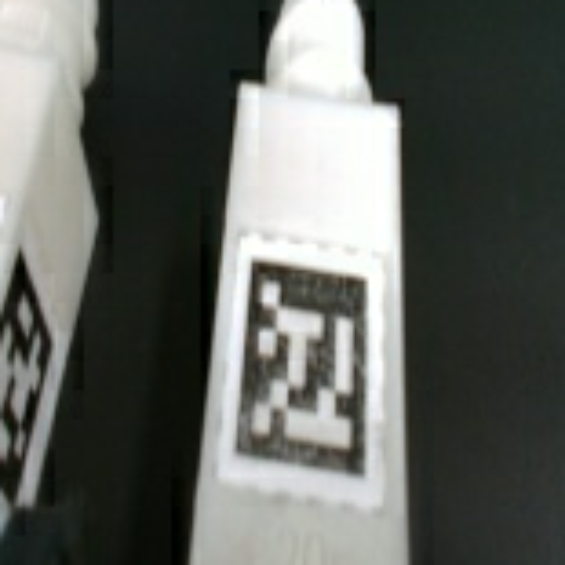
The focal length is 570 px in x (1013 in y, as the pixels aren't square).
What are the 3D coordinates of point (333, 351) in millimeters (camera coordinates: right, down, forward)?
(8, 6, 88)

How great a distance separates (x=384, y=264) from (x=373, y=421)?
16 mm

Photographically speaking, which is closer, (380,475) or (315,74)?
(380,475)

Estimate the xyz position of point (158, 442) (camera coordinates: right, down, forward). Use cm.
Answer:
(-2.5, 1.8, 11.6)

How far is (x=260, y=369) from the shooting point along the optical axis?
0.087m

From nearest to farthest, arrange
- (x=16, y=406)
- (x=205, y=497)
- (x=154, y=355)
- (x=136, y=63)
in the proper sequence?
(x=205, y=497) < (x=16, y=406) < (x=154, y=355) < (x=136, y=63)

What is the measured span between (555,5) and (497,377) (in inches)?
2.82

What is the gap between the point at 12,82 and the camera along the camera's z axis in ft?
0.342

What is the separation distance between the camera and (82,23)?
0.411 ft

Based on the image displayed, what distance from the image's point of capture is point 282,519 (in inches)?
3.16

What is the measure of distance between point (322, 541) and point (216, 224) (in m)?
0.063

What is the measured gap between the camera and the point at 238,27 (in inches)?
5.97

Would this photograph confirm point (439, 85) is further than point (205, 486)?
Yes

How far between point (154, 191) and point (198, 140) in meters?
0.013

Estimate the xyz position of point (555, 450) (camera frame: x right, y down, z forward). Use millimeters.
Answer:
(56, 19, 118)

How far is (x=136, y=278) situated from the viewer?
0.127 metres

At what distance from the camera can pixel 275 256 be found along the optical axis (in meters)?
0.093

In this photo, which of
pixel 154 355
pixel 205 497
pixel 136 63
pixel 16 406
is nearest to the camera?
pixel 205 497

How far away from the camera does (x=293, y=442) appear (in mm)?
83

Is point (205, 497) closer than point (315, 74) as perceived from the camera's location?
Yes

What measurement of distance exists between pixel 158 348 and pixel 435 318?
0.197 ft

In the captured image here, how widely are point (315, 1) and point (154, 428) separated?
5.9 cm

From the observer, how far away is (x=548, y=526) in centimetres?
11.3
